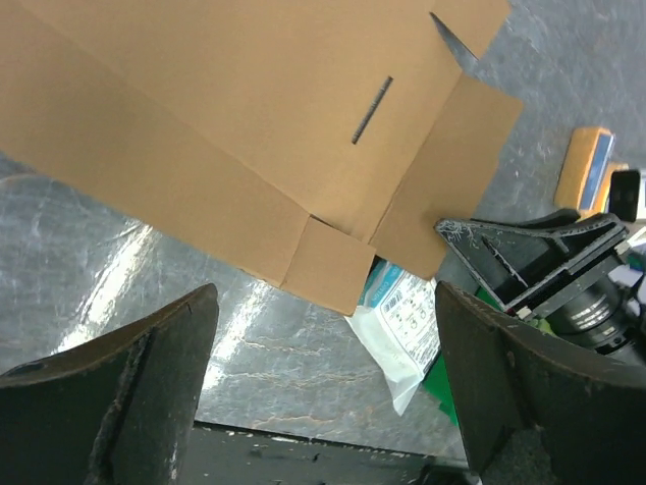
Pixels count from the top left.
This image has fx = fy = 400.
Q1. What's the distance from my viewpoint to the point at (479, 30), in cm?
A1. 32.0 cm

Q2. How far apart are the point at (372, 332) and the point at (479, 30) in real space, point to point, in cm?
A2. 26.0 cm

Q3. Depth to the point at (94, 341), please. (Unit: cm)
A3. 9.4 cm

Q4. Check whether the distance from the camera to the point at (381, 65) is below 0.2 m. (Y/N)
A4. N

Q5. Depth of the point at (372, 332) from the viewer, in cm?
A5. 31.9 cm

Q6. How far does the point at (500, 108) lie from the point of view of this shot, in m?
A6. 0.332 m

